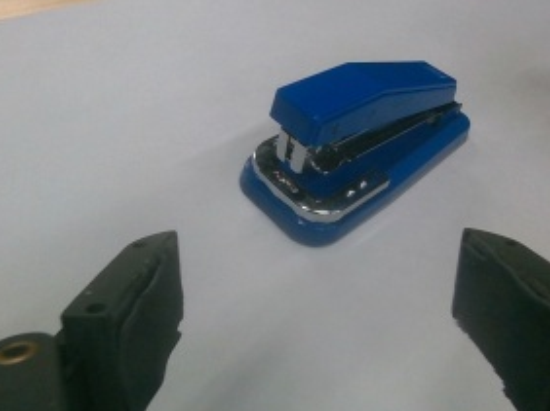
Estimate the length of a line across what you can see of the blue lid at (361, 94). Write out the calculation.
Actual size ≈ 2.8 cm
Edges: (351, 64), (372, 126)
Apparent size = √((372 - 351)² + (126 - 64)²) = 65 px
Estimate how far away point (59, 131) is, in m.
0.214
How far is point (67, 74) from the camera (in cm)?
24.3
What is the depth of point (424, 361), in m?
0.159
